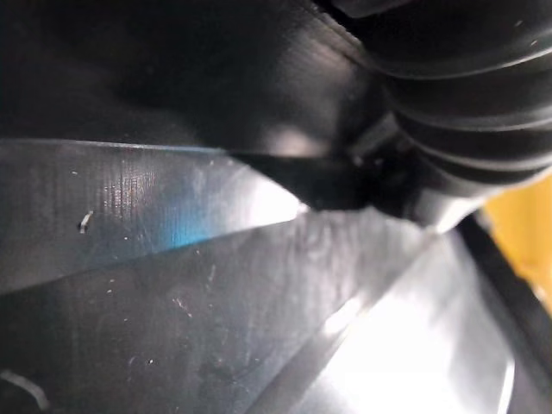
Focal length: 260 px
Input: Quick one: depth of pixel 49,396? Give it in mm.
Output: Maybe 67 mm.
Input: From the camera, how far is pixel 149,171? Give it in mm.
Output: About 78 mm.
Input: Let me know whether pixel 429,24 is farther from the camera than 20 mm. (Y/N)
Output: Y.
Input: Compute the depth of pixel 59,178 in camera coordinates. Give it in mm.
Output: The depth is 66 mm.
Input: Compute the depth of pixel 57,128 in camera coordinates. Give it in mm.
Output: Close to 61 mm.
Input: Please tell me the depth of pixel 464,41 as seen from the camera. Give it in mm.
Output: I'd estimate 49 mm.
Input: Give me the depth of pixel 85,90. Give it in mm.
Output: Its depth is about 62 mm.
